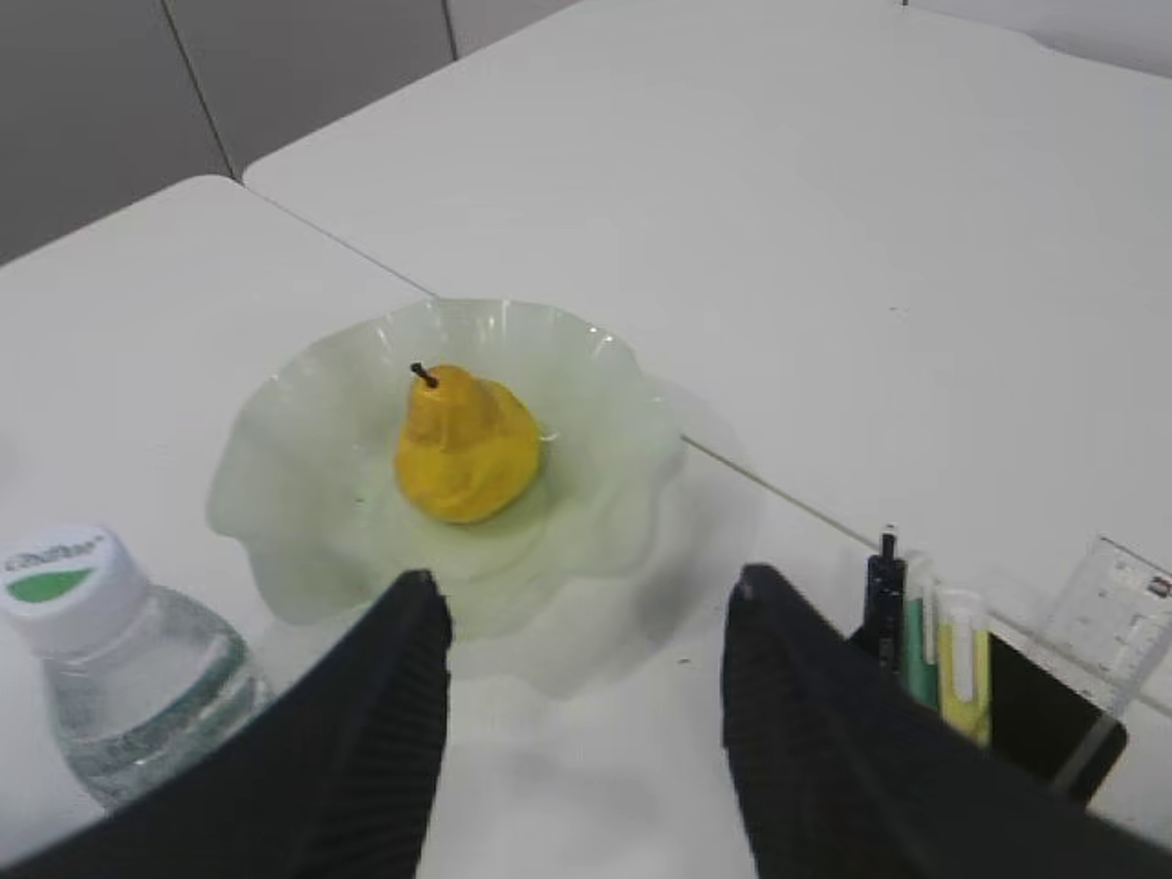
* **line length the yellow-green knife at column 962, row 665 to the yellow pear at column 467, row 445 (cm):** 23.1
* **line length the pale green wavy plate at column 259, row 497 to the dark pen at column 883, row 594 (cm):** 29.4
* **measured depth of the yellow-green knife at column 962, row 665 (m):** 0.285
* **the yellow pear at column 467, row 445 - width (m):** 0.070
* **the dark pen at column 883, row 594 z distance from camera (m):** 0.280
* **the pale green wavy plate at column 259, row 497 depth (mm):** 434
